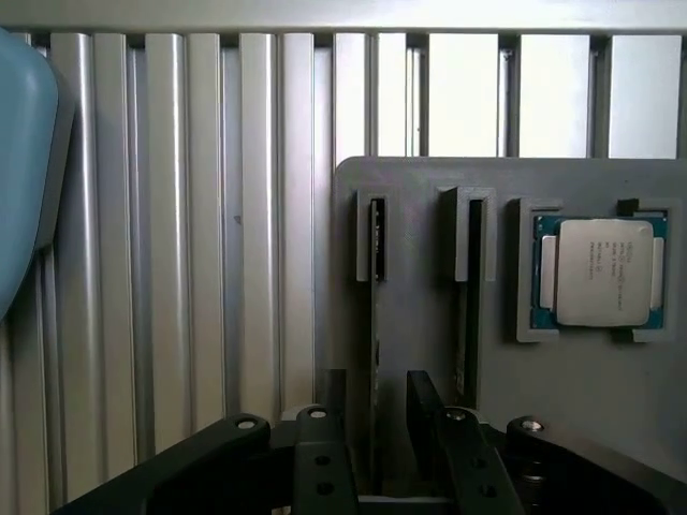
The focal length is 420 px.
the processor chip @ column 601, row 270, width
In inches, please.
Approximately 1.5in

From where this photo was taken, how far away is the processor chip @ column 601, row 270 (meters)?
Approximately 0.165m

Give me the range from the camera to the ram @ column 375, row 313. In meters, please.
Approximately 0.161m

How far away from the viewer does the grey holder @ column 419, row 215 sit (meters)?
Approximately 0.179m

